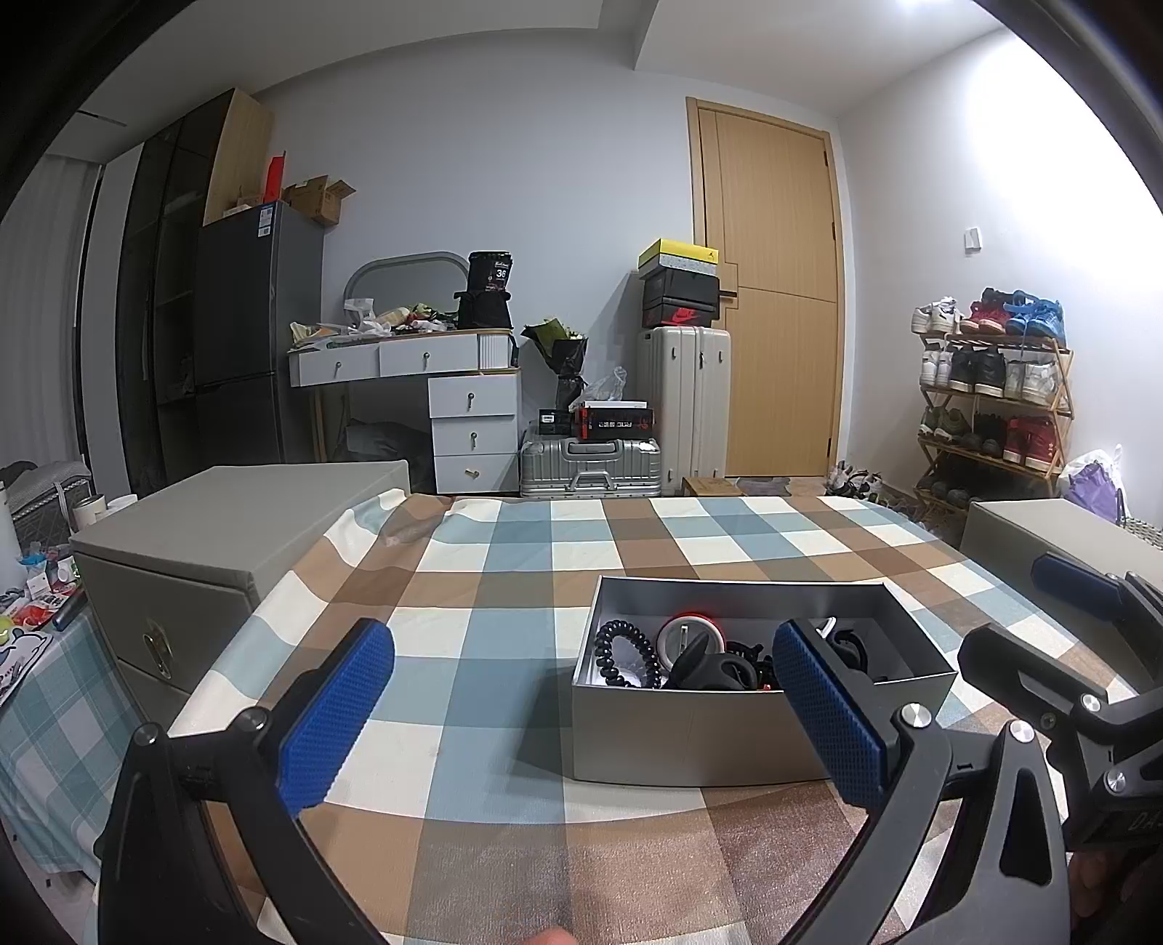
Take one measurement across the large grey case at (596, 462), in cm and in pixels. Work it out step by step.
Actual size ≈ 47.4 cm
Edges: (520, 462), (661, 462)
Apparent size = 661 − 520 = 141 px
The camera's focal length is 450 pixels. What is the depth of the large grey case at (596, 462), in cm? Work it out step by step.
Distance = focal length × actual size ÷ apparent size = 450 × 47.4 ÷ 141 = 151.3 cm
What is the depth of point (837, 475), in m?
2.04
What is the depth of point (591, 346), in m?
2.05
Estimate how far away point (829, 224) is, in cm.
190.7
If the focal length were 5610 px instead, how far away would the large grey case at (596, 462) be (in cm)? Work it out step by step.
Distance = focal length × actual size ÷ apparent size = 5610 × 47.4 ÷ 141 = 1885.9 cm
